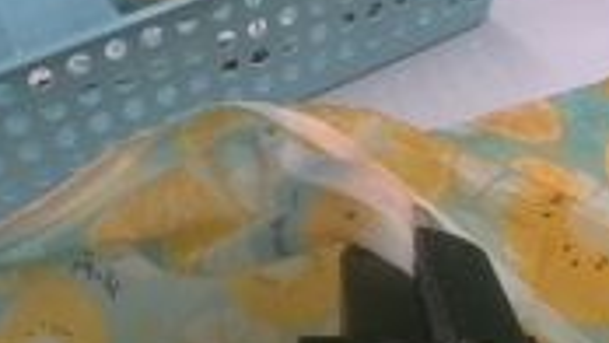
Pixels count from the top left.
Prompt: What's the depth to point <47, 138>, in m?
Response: Approximately 0.31 meters

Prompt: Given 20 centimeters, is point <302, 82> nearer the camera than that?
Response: No

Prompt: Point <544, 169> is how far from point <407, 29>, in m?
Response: Approximately 0.10 meters

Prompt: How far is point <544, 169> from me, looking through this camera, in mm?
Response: Approximately 324 millimeters

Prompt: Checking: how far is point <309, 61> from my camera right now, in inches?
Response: Approximately 14 inches

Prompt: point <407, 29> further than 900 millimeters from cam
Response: No

